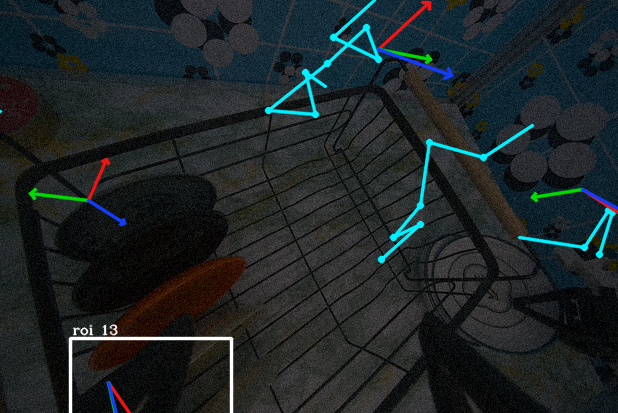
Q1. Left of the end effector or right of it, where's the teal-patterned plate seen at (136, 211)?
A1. left

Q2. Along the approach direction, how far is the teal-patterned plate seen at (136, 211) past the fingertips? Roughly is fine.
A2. around 0.16 m

